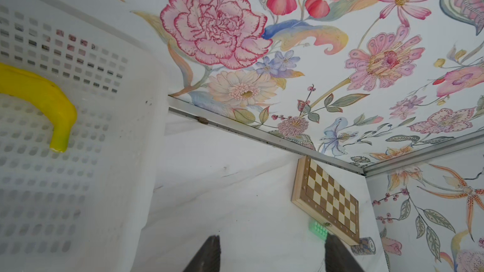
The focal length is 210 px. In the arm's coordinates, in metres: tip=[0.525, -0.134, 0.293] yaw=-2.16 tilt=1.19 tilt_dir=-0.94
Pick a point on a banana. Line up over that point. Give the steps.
Banana: pixel (57, 109)
Going straight down, the gripper lands at: (131, 269)
Offset right in the picture ≈ -0.137 m
Offset up in the picture ≈ 0.150 m
Picture right, in the arm's axes = (cos(yaw), sin(yaw)) = (cos(-2.16), sin(-2.16)) = (-0.556, -0.831)
Picture up, in the arm's axes = (-sin(yaw), cos(yaw)) = (0.831, -0.556)
Move = offset right * picture right + offset up * picture up = -0.137 * (-0.556, -0.831) + 0.150 * (0.831, -0.556) = (0.201, 0.030) m
Target = tip + move = (0.525, -0.134) + (0.201, 0.030) = (0.726, -0.104) m
Distance to move = sqrt(0.201^2 + 0.030^2) = 0.203 m
Lined up before the move (within 0.02 m)? 0.203 >= 0.02, so no
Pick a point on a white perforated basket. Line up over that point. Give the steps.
White perforated basket: pixel (61, 208)
Going straight down, the gripper lands at: (131, 269)
Offset right in the picture ≈ -0.091 m
Offset up in the picture ≈ 0.053 m
Picture right, in the arm's axes = (cos(yaw), sin(yaw)) = (cos(-2.16), sin(-2.16)) = (-0.556, -0.831)
Picture up, in the arm's axes = (-sin(yaw), cos(yaw)) = (0.831, -0.556)
Move = offset right * picture right + offset up * picture up = -0.091 * (-0.556, -0.831) + 0.053 * (0.831, -0.556) = (0.095, 0.046) m
Target = tip + move = (0.525, -0.134) + (0.095, 0.046) = (0.620, -0.088) m
Distance to move = sqrt(0.095^2 + 0.046^2) = 0.106 m
Lined up before the move (within 0.02 m)? 0.106 >= 0.02, so no
